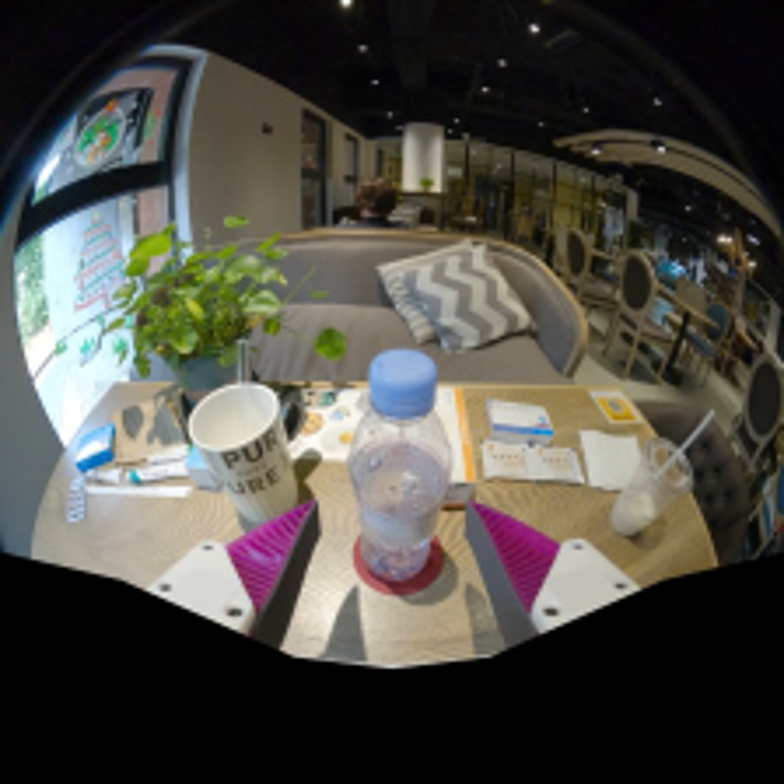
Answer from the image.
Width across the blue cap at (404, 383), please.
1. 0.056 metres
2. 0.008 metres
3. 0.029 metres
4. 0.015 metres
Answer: 3.
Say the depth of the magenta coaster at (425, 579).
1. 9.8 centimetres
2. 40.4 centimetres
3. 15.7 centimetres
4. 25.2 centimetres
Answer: 4.
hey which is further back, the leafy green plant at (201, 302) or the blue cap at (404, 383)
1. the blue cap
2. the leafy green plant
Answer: 2.
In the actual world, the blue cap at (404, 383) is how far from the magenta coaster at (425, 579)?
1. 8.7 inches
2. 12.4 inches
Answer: 1.
